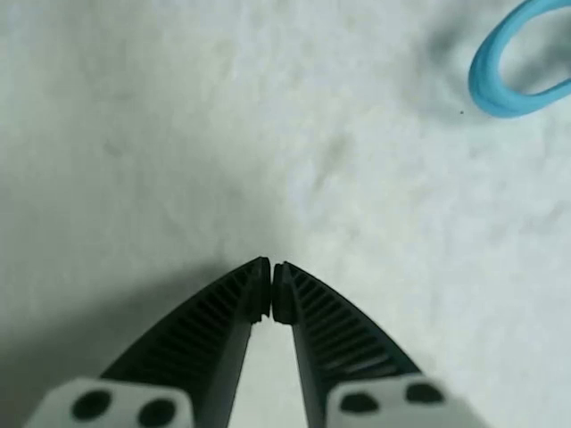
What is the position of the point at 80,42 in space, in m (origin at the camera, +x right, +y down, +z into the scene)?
(-0.075, -0.060, 0.141)

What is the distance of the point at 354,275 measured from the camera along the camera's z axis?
0.149m

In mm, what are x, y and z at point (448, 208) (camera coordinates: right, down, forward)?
(60, -2, 158)

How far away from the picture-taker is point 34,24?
13.8 centimetres

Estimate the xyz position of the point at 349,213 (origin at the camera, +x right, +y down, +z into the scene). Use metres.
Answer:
(0.021, 0.000, 0.151)

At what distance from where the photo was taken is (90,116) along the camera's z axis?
14.0cm

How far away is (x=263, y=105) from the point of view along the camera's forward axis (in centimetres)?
14.8

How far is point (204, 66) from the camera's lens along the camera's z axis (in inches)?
5.85

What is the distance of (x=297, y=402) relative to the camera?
5.75 inches

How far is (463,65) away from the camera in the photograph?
16.6 cm

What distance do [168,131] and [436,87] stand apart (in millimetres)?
105

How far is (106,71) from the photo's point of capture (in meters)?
0.142

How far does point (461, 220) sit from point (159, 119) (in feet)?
0.397

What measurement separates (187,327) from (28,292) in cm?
7.1

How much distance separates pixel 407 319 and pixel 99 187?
0.121 m

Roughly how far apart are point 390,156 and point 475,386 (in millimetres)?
95

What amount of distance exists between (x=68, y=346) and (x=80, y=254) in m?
0.031

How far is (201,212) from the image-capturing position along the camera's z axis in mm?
144
